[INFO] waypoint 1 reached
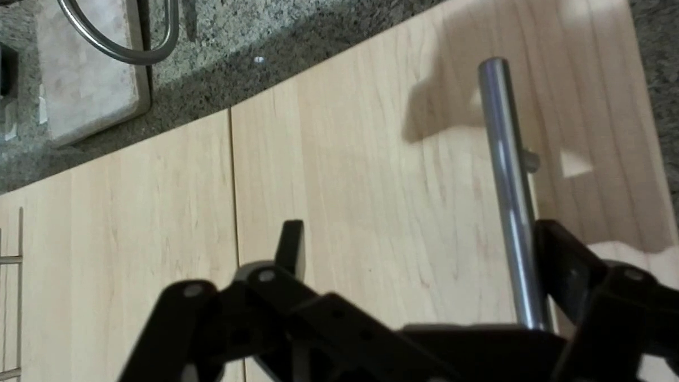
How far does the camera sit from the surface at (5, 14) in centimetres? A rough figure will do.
116 cm.

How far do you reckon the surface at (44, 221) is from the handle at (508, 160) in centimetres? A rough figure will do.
51 cm.

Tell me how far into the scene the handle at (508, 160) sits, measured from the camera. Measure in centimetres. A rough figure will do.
15 cm.

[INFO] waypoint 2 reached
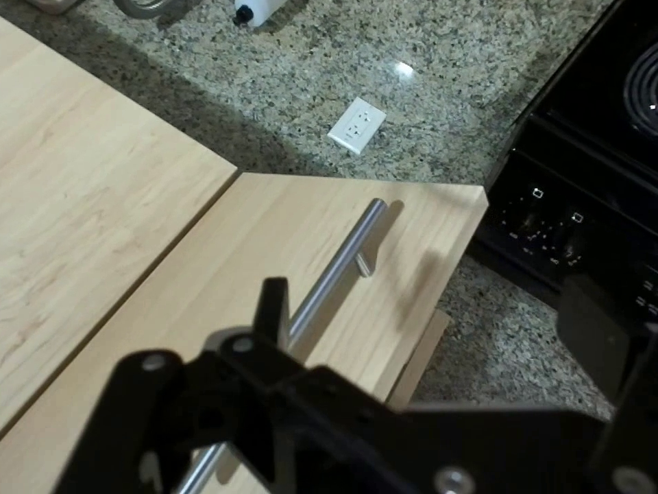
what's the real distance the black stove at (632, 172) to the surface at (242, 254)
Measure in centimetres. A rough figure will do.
78 cm.

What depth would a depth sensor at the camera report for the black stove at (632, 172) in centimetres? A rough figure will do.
88 cm.

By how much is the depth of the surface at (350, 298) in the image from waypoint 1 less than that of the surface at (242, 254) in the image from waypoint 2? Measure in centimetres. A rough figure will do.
15 cm.

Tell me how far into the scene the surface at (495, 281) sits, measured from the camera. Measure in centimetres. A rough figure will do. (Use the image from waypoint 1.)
21 cm.

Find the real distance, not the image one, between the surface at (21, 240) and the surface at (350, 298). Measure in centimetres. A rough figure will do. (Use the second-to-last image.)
46 cm.

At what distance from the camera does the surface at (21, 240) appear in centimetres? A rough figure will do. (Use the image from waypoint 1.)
50 cm.

